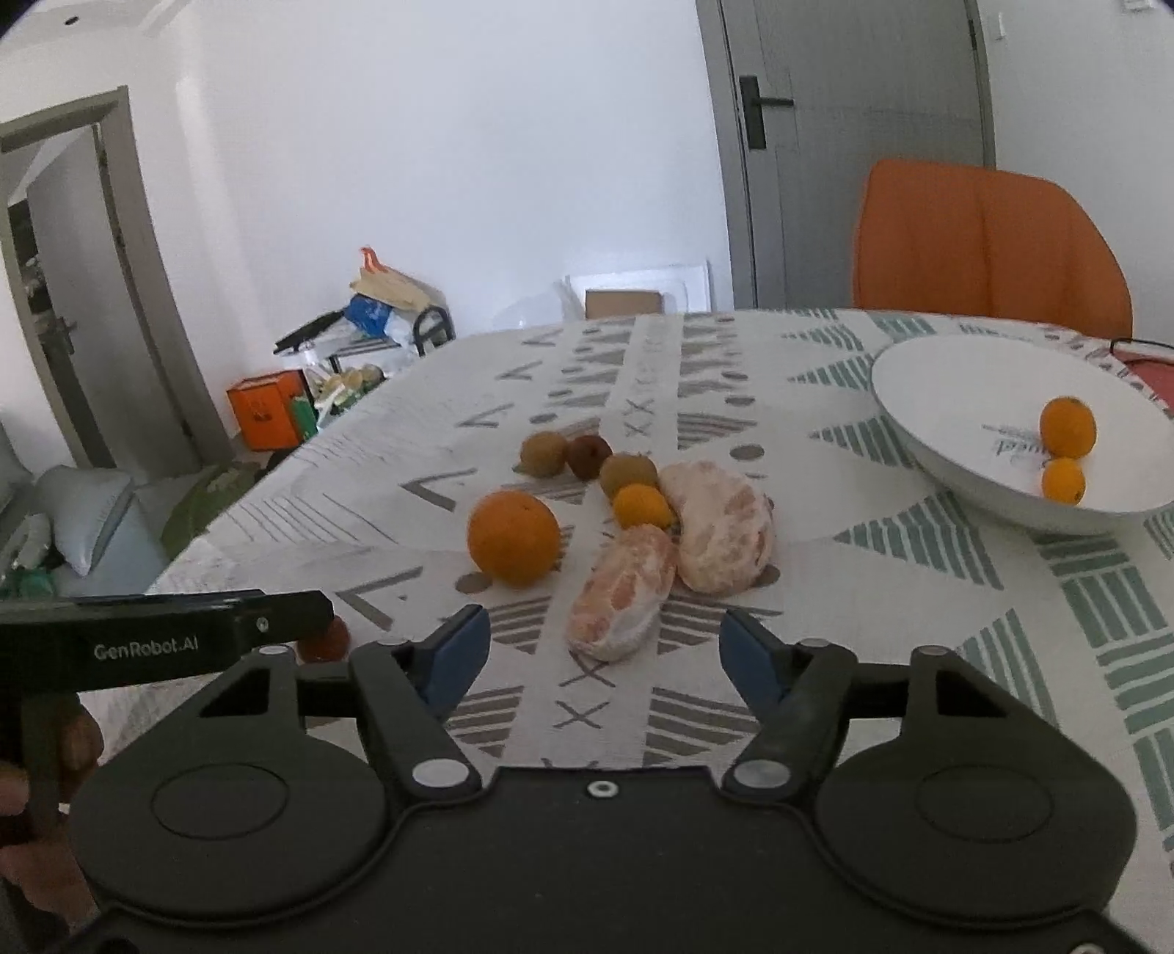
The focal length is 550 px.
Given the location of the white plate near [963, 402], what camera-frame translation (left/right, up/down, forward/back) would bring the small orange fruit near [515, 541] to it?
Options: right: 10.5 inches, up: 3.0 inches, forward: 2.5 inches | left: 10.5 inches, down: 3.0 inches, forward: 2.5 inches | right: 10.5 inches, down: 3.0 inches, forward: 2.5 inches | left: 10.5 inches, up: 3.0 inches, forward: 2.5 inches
right: 10.5 inches, up: 3.0 inches, forward: 2.5 inches

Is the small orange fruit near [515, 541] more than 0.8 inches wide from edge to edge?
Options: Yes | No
Yes

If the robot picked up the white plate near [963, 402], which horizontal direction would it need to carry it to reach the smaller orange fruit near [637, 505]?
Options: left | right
left

